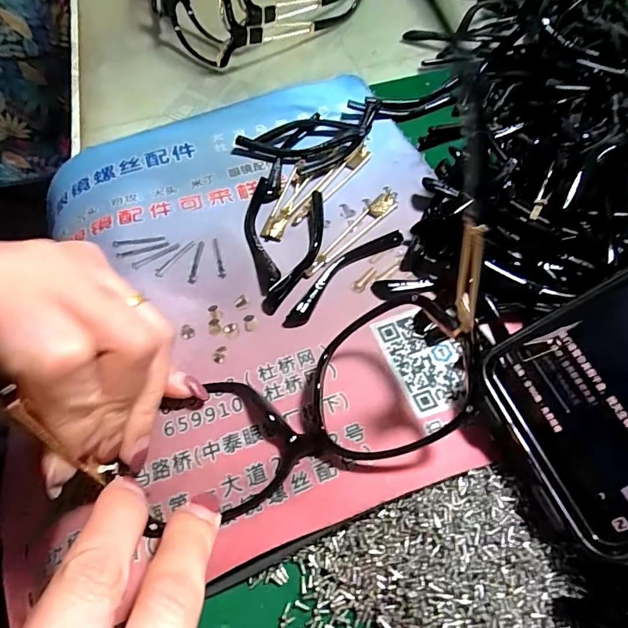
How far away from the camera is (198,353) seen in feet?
0.693

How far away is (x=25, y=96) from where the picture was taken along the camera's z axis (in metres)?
1.059

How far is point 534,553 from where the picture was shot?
0.516 ft

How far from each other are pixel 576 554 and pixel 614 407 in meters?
0.054

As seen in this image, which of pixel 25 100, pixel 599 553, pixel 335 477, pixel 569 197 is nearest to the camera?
pixel 599 553

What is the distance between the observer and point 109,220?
0.802 feet

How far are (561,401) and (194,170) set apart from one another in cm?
22.0

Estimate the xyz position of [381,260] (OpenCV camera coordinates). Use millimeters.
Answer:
(34, -27, 232)

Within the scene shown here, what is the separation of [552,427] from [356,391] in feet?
0.247

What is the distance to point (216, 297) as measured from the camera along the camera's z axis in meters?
0.224

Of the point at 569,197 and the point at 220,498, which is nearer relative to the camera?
the point at 220,498

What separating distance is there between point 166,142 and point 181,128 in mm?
16

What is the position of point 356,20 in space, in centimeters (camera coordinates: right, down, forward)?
(3.3, -22.6, 35.2)

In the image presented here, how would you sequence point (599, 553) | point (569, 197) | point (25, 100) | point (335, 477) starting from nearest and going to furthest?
1. point (599, 553)
2. point (335, 477)
3. point (569, 197)
4. point (25, 100)

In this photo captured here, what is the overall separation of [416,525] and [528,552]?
3.9 cm

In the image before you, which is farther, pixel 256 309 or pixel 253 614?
pixel 256 309

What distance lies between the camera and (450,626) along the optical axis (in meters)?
0.147

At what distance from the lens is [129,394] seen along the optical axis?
0.163m

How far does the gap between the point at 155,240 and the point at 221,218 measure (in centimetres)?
3.6

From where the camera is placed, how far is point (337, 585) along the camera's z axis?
0.531 ft

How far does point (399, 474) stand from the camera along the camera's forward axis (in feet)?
0.565

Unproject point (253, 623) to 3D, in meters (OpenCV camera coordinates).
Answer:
(-0.021, 0.108, 0.160)

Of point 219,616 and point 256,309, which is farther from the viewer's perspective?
point 256,309
